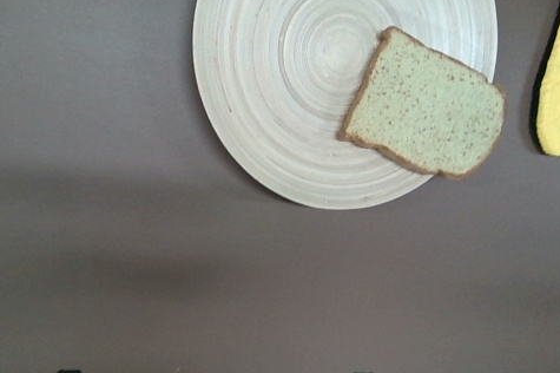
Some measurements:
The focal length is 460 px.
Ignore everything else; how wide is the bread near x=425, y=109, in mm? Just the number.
142
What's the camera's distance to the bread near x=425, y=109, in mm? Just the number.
444
